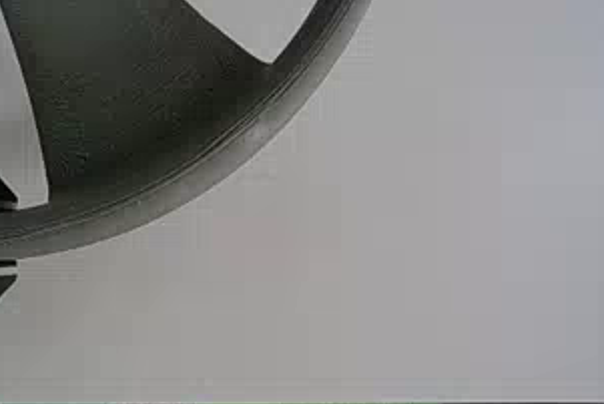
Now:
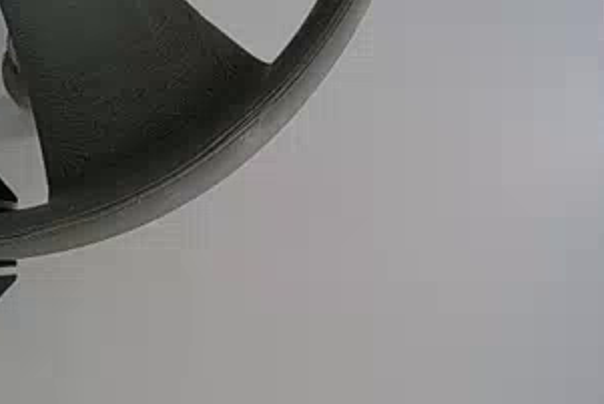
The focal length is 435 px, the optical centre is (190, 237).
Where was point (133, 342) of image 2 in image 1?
[260, 323]
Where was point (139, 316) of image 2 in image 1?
[265, 299]
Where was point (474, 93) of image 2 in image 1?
[586, 81]
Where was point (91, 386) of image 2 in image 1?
[223, 364]
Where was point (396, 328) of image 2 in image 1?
[509, 312]
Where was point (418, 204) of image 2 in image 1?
[529, 191]
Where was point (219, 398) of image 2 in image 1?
[341, 376]
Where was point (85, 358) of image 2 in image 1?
[217, 338]
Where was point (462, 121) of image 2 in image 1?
[574, 109]
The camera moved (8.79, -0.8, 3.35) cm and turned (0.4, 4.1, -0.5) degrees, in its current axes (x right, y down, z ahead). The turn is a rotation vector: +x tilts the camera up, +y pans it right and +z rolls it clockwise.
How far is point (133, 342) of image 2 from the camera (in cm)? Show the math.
Match in image 1: (260, 323)
Lens distortion: small
With the camera's turn undone = (260, 323) rotated by (-0.4, -4.1, 0.5) degrees = (228, 326)
Disparity in x = 228 − 133 = 95 px
Pixels from centre = 228 − 190 = 38 px
Depth = (focal length × move right − pixels from centre × move ahead) / disparity = (435 × 8.79 − 38 × 3.35) / 95 = (3823.65 − 127.3) / 95 = 3696.35 / 95 = 38.9 cm
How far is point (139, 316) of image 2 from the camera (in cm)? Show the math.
Match in image 1: (265, 299)
Lens distortion: small
With the camera's turn undone = (265, 299) rotated by (-0.4, -4.1, 0.5) degrees = (233, 302)
Disparity in x = 233 − 139 = 94 px
Pixels from centre = 233 − 190 = 43 px
Depth = (focal length × move right − pixels from centre × move ahead) / disparity = (435 × 8.79 − 43 × 3.35) / 94 = (3823.65 − 144.05) / 94 = 3679.6 / 94 = 39.1 cm
